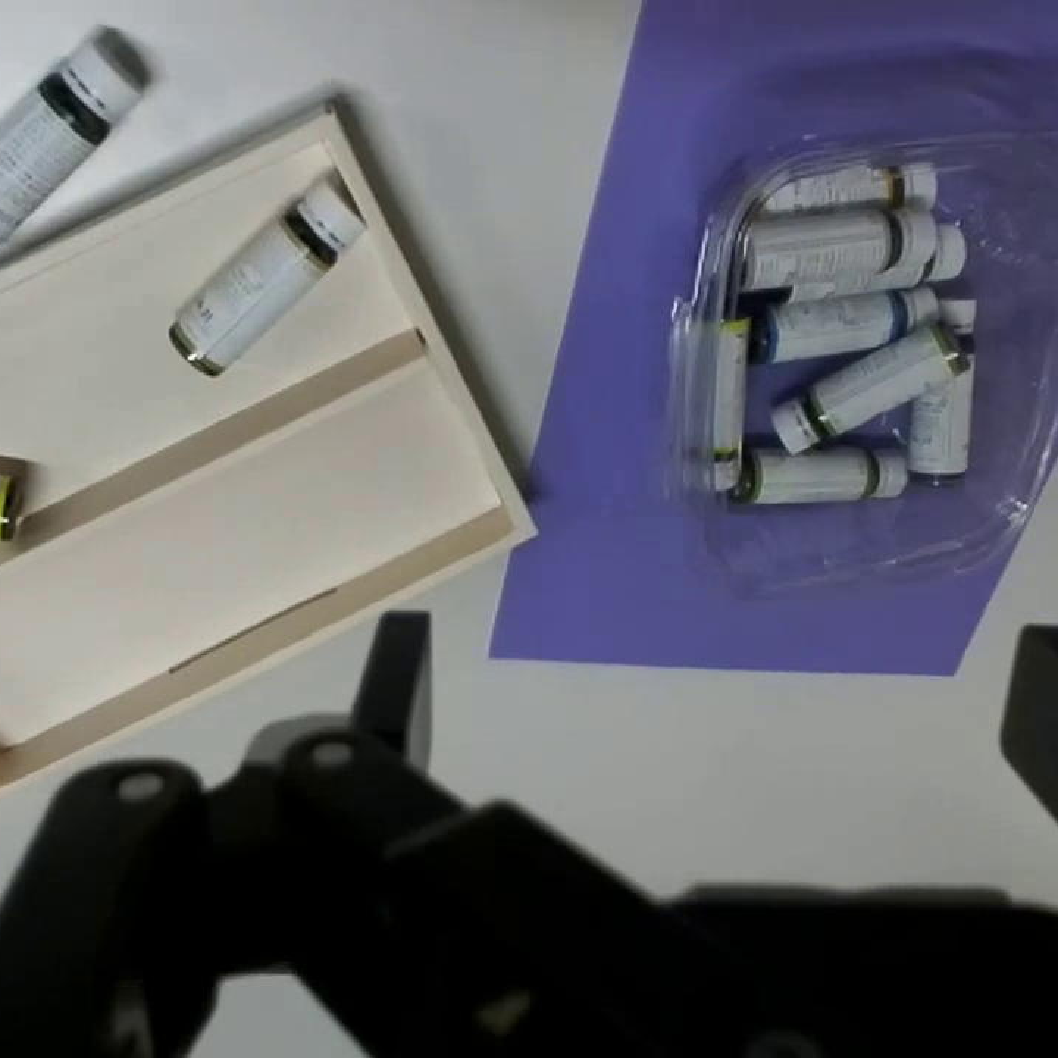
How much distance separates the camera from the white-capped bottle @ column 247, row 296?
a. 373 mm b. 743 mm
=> a
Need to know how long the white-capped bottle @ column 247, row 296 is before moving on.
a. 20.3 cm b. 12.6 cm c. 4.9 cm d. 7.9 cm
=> d
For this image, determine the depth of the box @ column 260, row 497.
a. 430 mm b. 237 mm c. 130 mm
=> a
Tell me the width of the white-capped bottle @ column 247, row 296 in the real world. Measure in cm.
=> 2.6 cm.
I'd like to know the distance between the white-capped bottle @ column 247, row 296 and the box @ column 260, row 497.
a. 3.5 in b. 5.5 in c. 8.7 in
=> a
